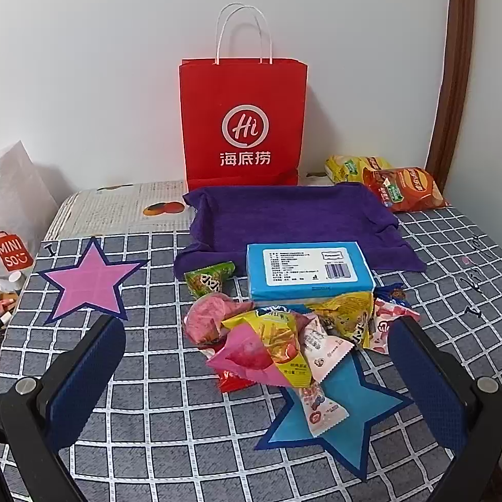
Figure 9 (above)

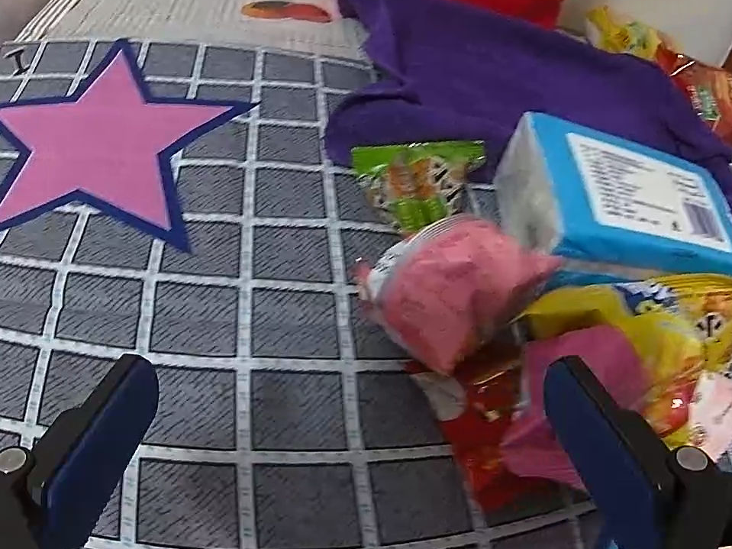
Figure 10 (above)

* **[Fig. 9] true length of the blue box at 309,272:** 158mm.
